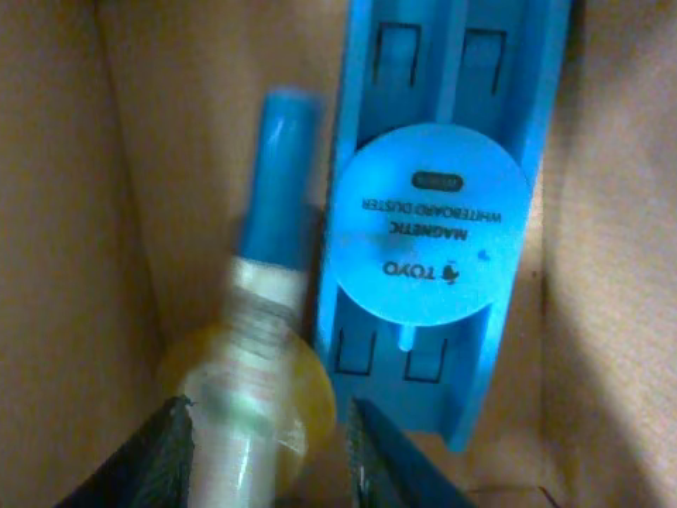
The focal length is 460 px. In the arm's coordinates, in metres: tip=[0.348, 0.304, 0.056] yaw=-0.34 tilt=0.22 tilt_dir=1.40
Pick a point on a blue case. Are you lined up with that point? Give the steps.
Blue case: pixel (449, 78)
Spot straight below the gripper: (275, 359)
Offset right in the image ~ 0.043 m
Offset up in the image ~ 0.073 m
Image right, in the arm's axes = (cos(yaw), sin(yaw)) = (cos(-0.34), sin(-0.34)) = (0.943, -0.333)
Image up, in the arm's axes = (-sin(yaw), cos(yaw)) = (0.333, 0.943)
Move = offset right * image right + offset up * image up = 0.043 * (0.943, -0.333) + 0.073 * (0.333, 0.943) = (0.065, 0.055) m
New position = tip + move = (0.348, 0.304) + (0.065, 0.055) = (0.413, 0.359) m
Length of the move = sqrt(0.065**2 + 0.055**2) = 0.085 m
Lined up (within 0.02 m)? 0.085 >= 0.02, so no
